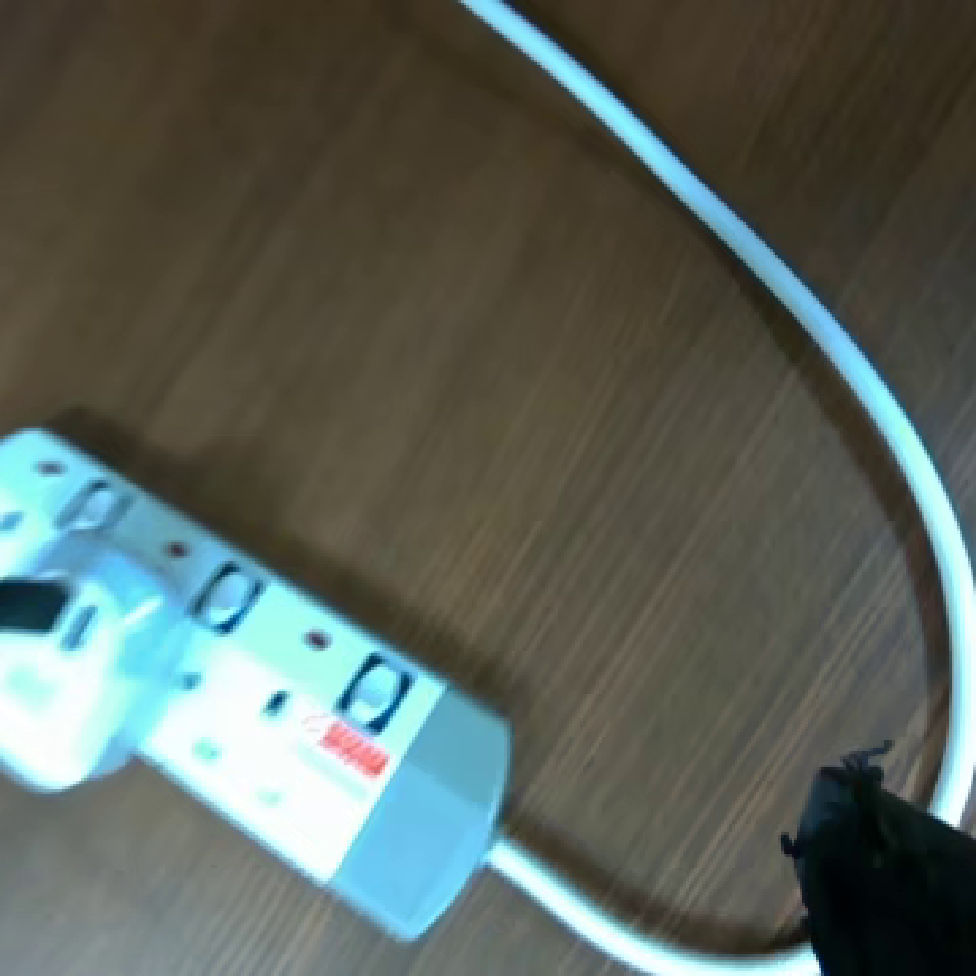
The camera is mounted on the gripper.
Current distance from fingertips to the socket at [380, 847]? 0.166 m.
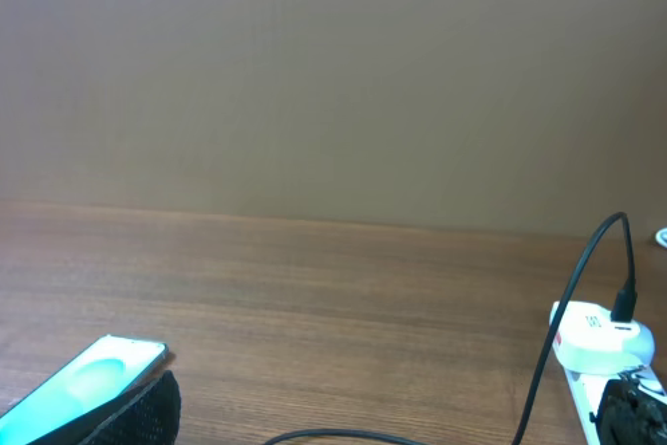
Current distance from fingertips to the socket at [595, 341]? 0.280 m.
